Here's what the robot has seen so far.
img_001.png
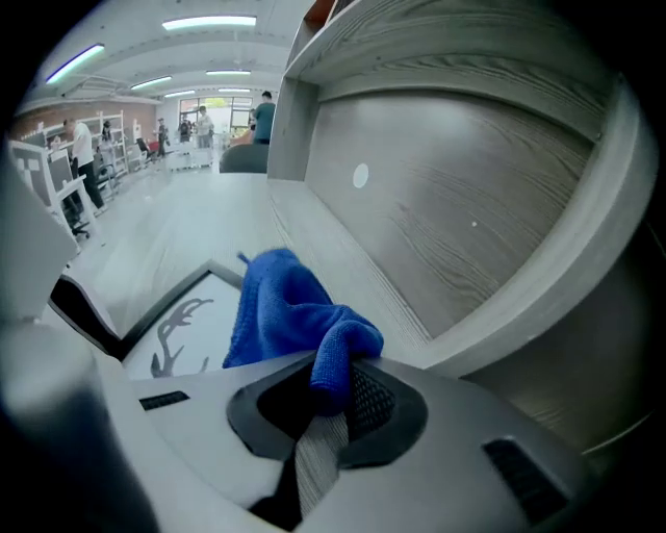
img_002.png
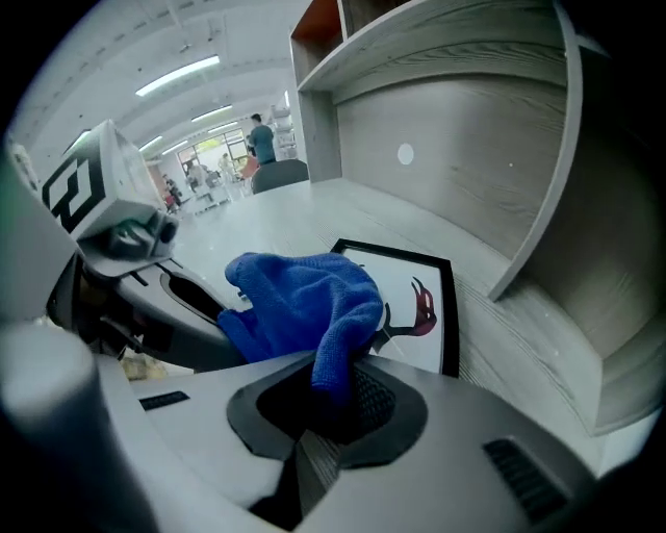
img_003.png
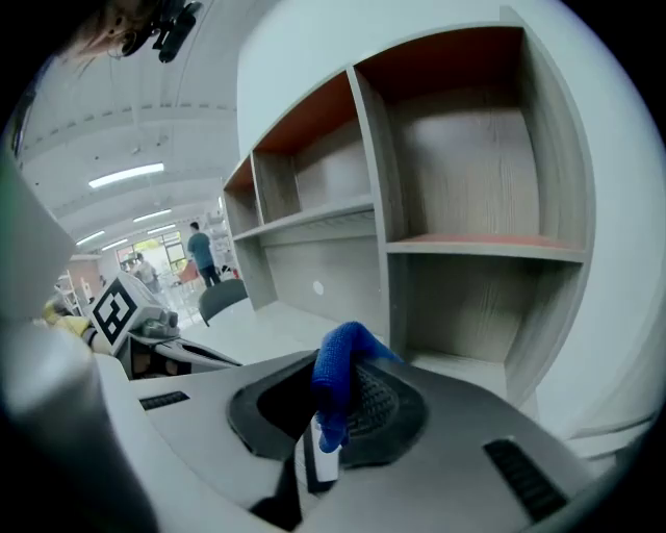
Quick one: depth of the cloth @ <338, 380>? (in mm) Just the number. 72
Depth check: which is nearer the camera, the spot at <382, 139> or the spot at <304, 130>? spot at <382, 139>
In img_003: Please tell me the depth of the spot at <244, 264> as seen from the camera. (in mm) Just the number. 641
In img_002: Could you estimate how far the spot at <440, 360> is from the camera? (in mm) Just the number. 106
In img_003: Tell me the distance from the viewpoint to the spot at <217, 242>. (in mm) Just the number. 3933
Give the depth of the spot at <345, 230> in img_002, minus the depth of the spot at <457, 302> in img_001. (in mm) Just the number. 115
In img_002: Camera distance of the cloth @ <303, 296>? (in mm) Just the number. 121
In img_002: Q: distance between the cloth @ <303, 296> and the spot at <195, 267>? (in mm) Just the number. 259
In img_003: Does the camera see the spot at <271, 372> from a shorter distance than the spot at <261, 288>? yes
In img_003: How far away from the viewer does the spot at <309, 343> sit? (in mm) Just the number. 433
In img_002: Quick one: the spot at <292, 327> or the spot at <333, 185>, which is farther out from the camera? spot at <333, 185>
